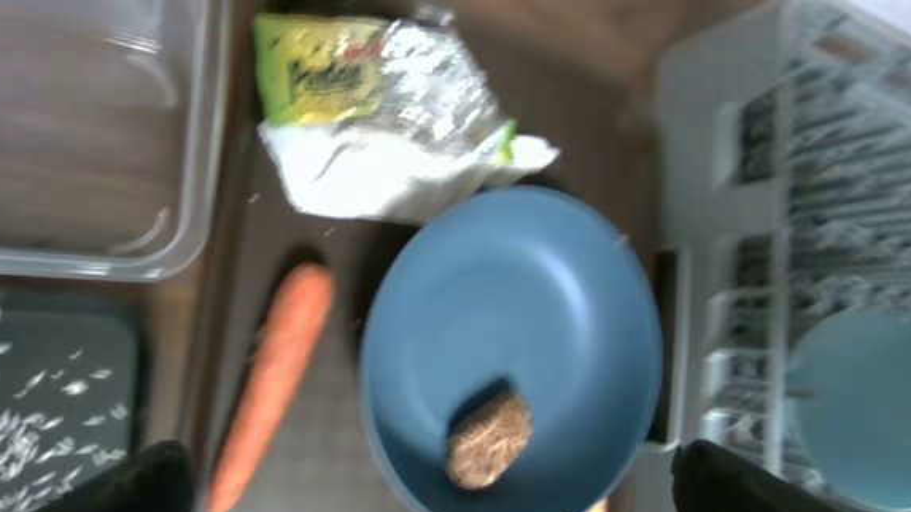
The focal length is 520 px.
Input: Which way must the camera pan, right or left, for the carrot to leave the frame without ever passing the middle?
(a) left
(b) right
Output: b
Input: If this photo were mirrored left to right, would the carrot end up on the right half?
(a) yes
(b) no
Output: a
